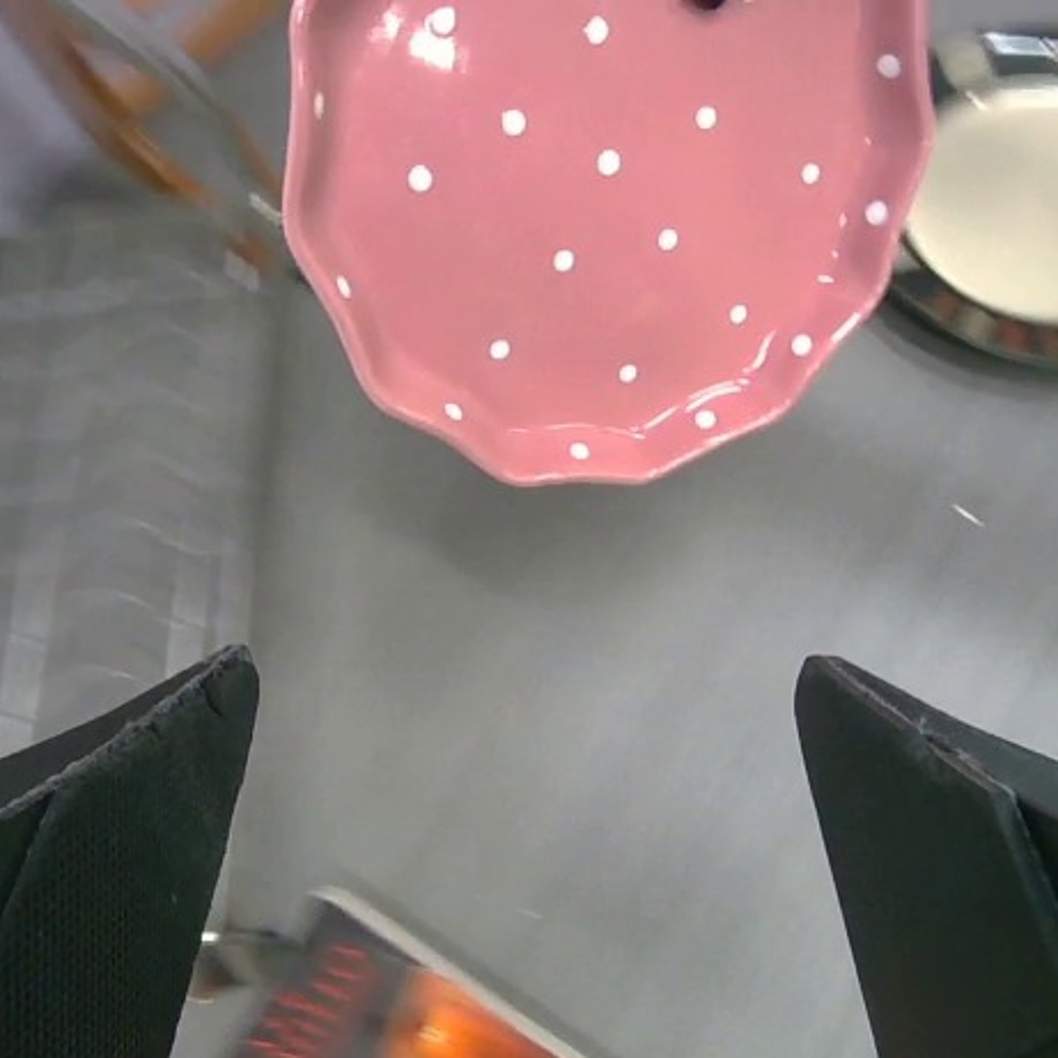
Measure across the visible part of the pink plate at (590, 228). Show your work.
Real size: about 19.6 cm
Edges: (290, 242), (896, 242)
Apparent size = 896 - 290 = 606 px
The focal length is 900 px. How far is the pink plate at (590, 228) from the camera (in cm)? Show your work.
Distance from the camera = focal length * real size / apparent size = 900 * 19.6 / 606 = 29.1 cm
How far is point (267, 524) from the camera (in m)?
0.484
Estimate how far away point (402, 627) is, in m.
0.455
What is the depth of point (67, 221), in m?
0.509
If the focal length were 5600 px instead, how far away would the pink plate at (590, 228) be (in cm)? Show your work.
Distance from the camera = focal length * real size / apparent size = 5600 * 19.6 / 606 = 181.1 cm
